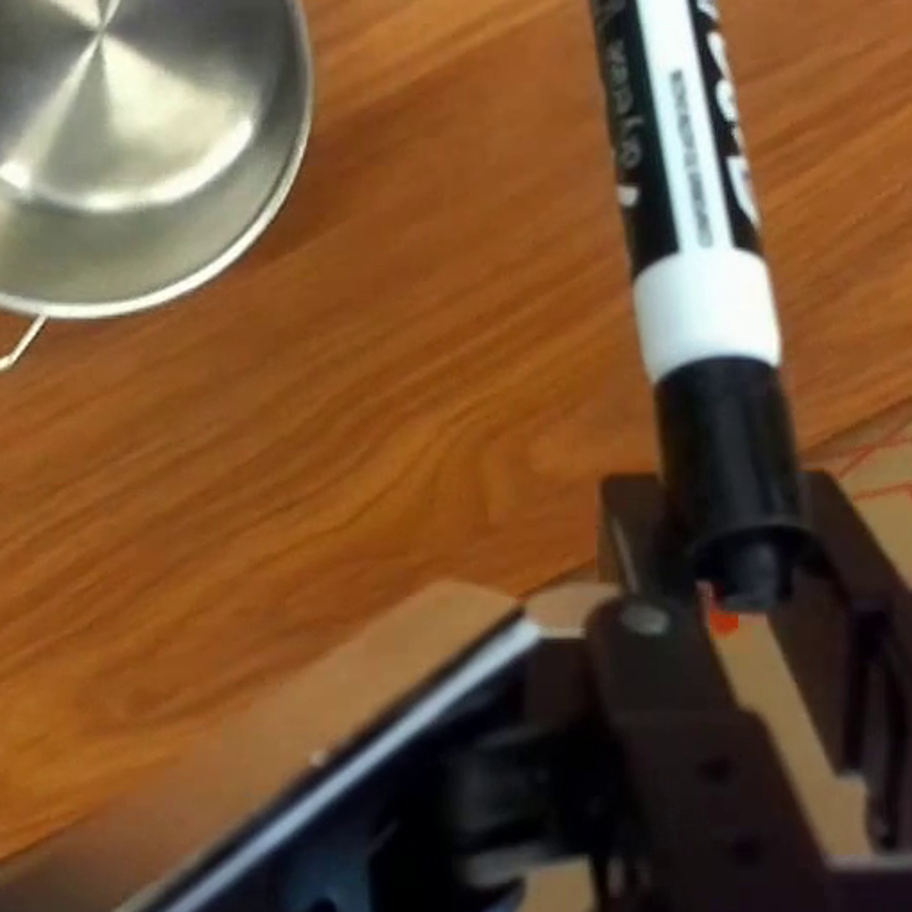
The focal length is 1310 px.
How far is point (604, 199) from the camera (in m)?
0.358
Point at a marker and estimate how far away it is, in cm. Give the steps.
Pixel: (672, 111)
Endpoints: (621, 214), (750, 193)
Size in the image = sqrt((750 - 621)^2 + (214 - 193)^2) = 131 px
Real size ≈ 1.7 cm
Distance = focal length * real size / size in the image = 1310 * 1.7 / 131 = 17.0 cm
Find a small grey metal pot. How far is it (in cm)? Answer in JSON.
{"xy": [58, 31], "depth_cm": 31.7}
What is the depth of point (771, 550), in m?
0.146
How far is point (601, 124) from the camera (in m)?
0.350
